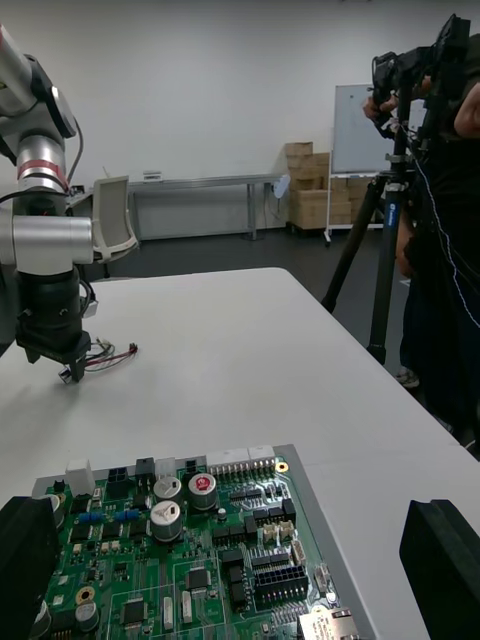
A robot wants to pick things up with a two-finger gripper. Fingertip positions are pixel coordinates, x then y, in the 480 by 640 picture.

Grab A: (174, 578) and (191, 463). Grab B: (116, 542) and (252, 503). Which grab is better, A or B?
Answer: B

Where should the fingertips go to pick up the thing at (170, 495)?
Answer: [[133, 524], [236, 500]]

